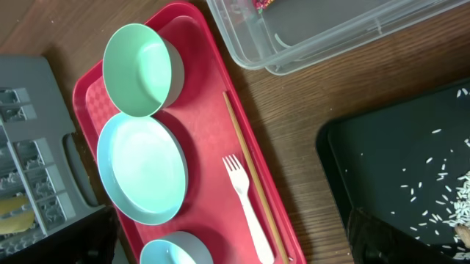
closer to fingertips, the light blue bowl at column 158, row 248 vs the white fork = white fork
the black tray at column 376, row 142 ahead of fingertips along the tool axis (cm) = 15
sideways alignment to the black tray (cm; positive means left) = -15
